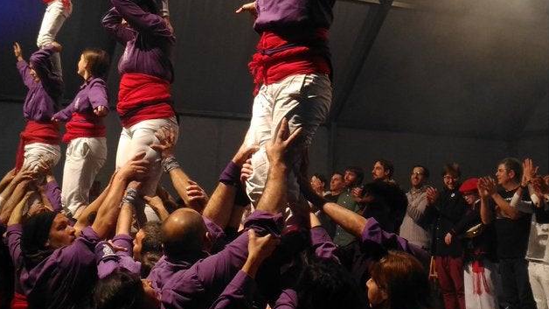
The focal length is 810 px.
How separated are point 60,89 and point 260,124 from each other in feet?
12.4

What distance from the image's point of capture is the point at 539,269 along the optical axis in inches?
284

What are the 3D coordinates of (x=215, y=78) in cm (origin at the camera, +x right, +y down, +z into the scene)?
(-93, -121, 1285)

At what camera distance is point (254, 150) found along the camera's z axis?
346cm

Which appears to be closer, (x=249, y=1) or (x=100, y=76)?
(x=100, y=76)

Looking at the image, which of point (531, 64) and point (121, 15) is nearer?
point (121, 15)

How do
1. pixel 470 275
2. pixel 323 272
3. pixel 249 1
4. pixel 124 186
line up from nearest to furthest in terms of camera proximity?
pixel 323 272 < pixel 124 186 < pixel 470 275 < pixel 249 1

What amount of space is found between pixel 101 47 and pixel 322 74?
9.02m

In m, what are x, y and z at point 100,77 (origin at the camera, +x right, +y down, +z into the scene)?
(-1.25, -0.56, 5.91)

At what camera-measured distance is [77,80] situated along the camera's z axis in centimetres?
1237

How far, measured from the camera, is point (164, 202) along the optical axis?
17.6 ft

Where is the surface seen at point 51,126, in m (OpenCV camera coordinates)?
(-1.80, -0.23, 6.69)

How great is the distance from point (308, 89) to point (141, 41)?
6.42 ft

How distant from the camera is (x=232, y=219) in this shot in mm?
3683

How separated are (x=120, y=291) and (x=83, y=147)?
3.44m

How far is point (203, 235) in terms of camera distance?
10.5 ft

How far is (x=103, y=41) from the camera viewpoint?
1188 cm

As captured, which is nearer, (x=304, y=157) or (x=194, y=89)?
(x=304, y=157)

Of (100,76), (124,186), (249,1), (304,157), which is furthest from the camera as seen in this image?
(249,1)

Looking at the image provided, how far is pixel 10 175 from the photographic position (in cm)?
586

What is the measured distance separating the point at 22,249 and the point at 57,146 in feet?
8.11

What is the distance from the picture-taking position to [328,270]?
253cm
